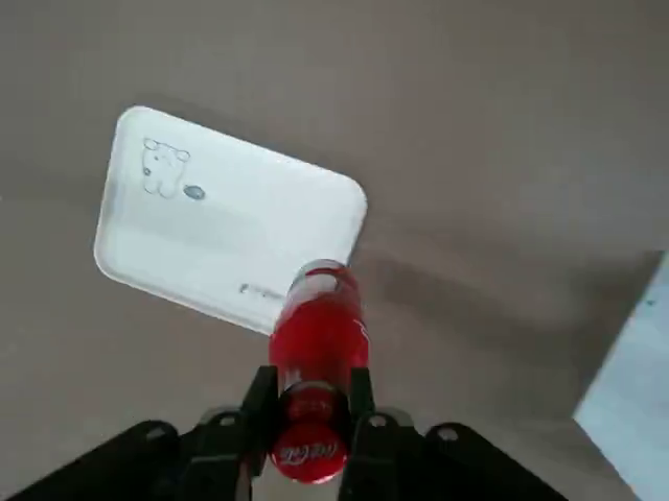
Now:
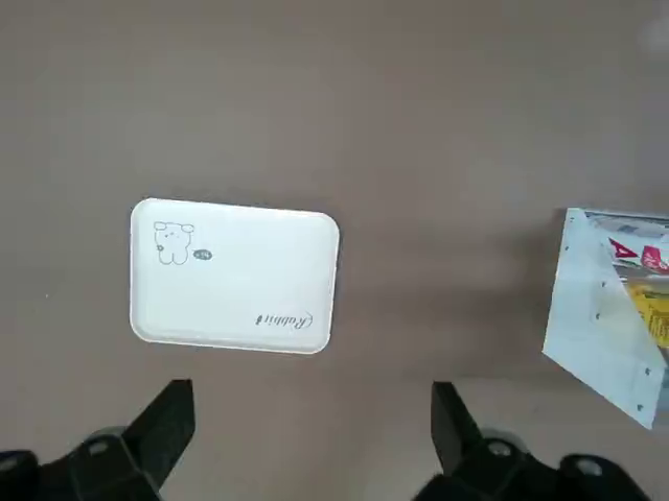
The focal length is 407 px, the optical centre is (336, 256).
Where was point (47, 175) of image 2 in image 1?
[27, 46]
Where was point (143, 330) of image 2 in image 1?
[108, 264]
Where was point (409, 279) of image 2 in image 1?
[436, 287]
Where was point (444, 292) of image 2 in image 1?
[475, 315]
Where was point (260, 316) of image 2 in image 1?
[247, 285]
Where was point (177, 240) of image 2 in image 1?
[168, 167]
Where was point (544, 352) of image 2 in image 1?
[575, 419]
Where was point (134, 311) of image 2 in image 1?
[101, 238]
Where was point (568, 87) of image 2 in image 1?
out of view
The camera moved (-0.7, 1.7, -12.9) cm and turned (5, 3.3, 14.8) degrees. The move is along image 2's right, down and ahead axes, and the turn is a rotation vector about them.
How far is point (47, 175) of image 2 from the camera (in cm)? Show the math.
Match in image 1: (27, 46)
Lens distortion: small
Without the rotation = (27, 46) rotated by (-5, -3.3, -14.8) degrees = (-41, 168)
Parallax in x = -41 - 47 = -88 px
Pixels from centre = -41 - 336 = -377 px
Depth = (focal length × move right - pixels from centre × move ahead) / parallax = (407 × (-0.7) - (-377) × (-12.9)) / (-88) = (-284.9 - 4863.3) / (-88) = -5148.2 / (-88) = 58.5 cm
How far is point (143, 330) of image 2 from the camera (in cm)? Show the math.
Match in image 1: (108, 264)
Lens distortion: small
Without the rotation = (108, 264) rotated by (-5, -3.3, -14.8) degrees = (88, 364)
Parallax in x = 88 - 143 = -55 px
Pixels from centre = 88 - 336 = -248 px
Depth = (focal length × move right - pixels from centre × move ahead) / parallax = (407 × (-0.7) - (-248) × (-12.9)) / (-55) = (-284.9 - 3199.2) / (-55) = -3484.1 / (-55) = 63.3 cm
